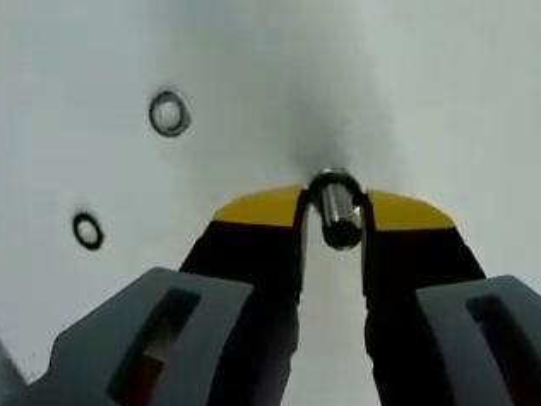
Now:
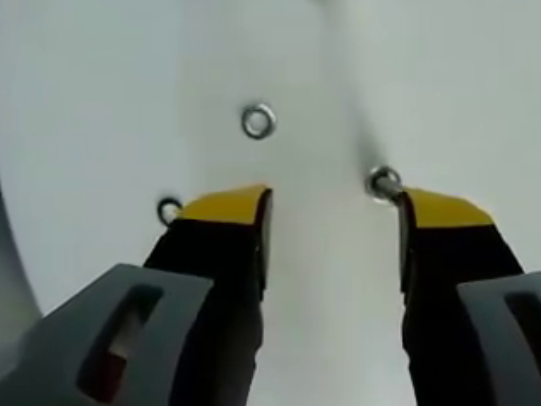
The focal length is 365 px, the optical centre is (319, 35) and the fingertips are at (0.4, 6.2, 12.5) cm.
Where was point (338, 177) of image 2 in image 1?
[277, 180]
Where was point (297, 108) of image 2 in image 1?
[216, 93]
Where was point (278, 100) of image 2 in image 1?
[192, 84]
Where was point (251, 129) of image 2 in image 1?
[161, 124]
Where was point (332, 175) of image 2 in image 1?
[270, 178]
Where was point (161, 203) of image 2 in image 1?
[76, 219]
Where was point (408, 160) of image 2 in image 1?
[374, 149]
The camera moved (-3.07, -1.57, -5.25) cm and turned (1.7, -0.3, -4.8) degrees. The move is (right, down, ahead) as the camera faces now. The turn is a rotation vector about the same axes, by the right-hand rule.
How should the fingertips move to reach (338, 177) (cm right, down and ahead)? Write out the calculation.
In image 1: (277, 180)
Lens distortion: small
With the camera's turn undone = (277, 180) rotated by (-1.7, 0.3, 4.8) degrees = (266, 189)
Disparity in x = 266 − 338 = -72 px
Pixels from centre = 266 − 319 = -53 px
Depth = (focal length × move right − pixels from centre × move ahead) ÷ disparity = (365 × (-3.07) − (-53) × (-5.25)) ÷ (-72) = (-1120.55 − 278.25) ÷ (-72) = -1398.8 ÷ (-72) = 19.4 cm
Right of the camera ≈ 1.1 cm
Down from the camera ≈ 8.0 cm
Offset = (right, down, depth) − fingertips = (1.1, 8.0, 19.4) − (0.4, 6.2, 12.5) = (0.7, 1.8, 6.9) cm
Would the fingertips close on that exact spot? no
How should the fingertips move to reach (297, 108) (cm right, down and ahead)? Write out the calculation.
In image 1: (216, 93)
Lens distortion: small
With the camera's turn undone = (216, 93) rotated by (-1.7, 0.3, 4.8) degrees = (213, 95)
Disparity in x = 213 − 297 = -84 px
Pixels from centre = 213 − 319 = -106 px
Depth = (focal length × move right − pixels from centre × move ahead) ÷ disparity = (365 × (-3.07) − (-106) × (-5.25)) ÷ (-84) = (-1120.55 − 556.5) ÷ (-84) = -1677.05 ÷ (-84) = 20.0 cm
Right of the camera = (x − centre x) × depth ÷ focal length = (297 − 319) × 20.0 ÷ 365 = -1.2 cm
Down from the camera = (y − centre y) × depth ÷ focal length = (108 − 35) × 20.0 ÷ 365 = 4.0 cm
Offset = (right, down, depth) − fingertips = (-1.2, 4.0, 20.0) − (0.4, 6.2, 12.5) = (-1.6, -2.2, 7.5) cm
Would the fingertips close on that exact spot? no
